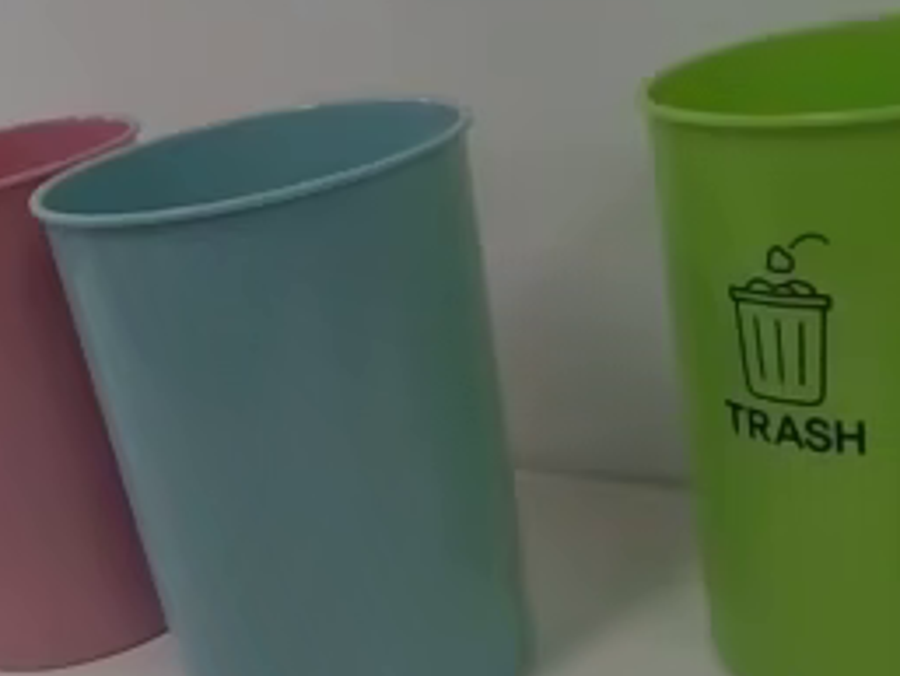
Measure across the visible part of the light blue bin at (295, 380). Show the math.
Physical size: about 14.1 cm
Opposite edges: (124, 464), (498, 407)
Apparent size = sqrt((498 - 124)^2 + (464 - 407)^2) = 378 px
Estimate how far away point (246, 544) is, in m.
0.497
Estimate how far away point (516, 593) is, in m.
0.557
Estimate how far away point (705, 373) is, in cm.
47.5
